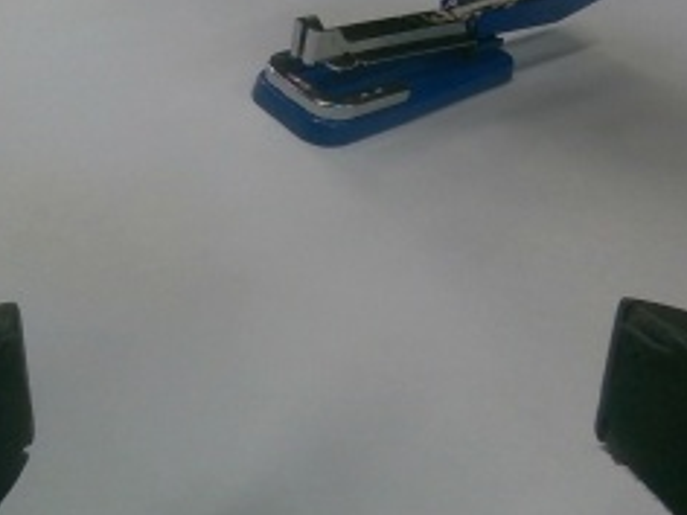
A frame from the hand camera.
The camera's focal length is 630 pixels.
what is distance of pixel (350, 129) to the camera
26.9 centimeters

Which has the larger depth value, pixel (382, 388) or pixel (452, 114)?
pixel (452, 114)

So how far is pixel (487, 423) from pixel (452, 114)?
16.8 centimeters

